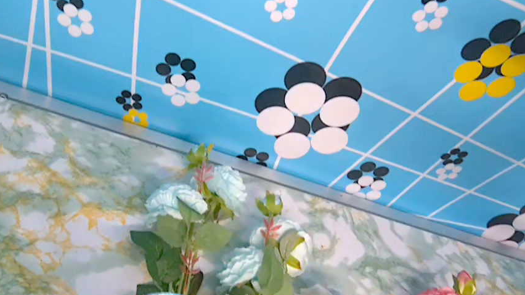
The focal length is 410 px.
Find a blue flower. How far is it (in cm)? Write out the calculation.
Position in the image: (241, 265)
Endpoints: (231, 285), (252, 246)
Size in the image = √((252 − 231)² + (285 − 246)²) = 44 px
Physical size ≈ 4.9 cm
Distance from the camera = focal length × physical size / size in the image = 410 × 4.9 / 44 = 45.7 cm
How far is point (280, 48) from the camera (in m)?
0.525
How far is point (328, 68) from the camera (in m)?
0.543
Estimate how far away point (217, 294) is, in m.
0.486
